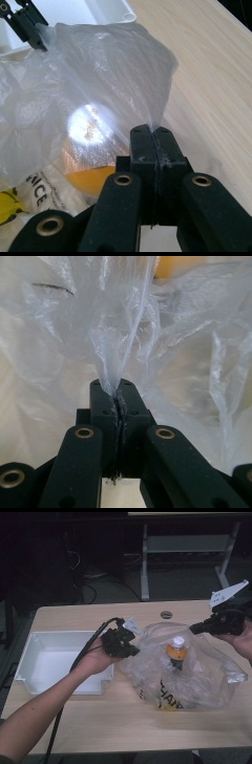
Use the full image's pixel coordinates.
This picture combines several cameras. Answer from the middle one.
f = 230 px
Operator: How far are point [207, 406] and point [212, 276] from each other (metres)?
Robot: 0.140 m
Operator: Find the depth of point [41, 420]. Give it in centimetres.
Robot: 22.7 cm
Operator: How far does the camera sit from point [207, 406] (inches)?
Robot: 8.9 in
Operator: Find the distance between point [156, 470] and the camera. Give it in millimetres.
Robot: 66 mm
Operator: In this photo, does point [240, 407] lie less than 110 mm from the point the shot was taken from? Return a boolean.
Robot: false
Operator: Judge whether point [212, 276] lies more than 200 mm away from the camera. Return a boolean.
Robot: true
